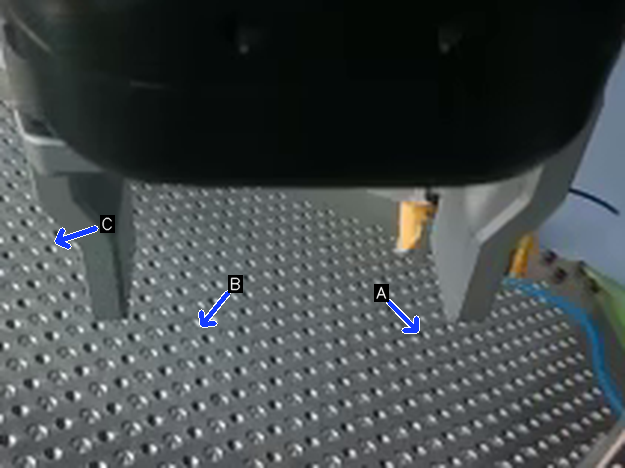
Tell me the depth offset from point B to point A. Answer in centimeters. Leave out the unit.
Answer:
9.0
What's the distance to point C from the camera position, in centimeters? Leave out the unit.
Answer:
52.0
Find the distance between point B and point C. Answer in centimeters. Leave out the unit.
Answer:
10.2
